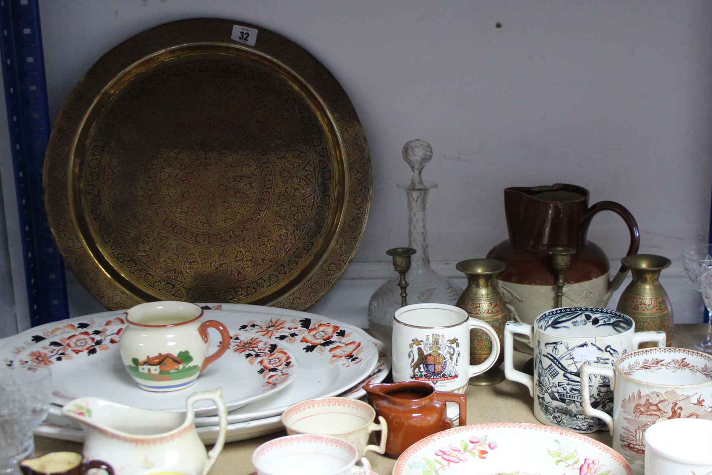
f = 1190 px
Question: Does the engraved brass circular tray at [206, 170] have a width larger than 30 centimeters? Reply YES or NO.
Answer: YES

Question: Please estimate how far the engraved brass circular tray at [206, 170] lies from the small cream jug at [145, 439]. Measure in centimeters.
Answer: 53.8 centimeters

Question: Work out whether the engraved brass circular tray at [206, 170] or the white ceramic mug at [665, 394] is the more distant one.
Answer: the engraved brass circular tray

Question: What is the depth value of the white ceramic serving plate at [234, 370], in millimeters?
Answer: 1313 millimeters

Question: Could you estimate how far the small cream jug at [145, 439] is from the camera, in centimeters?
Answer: 106.8 centimeters

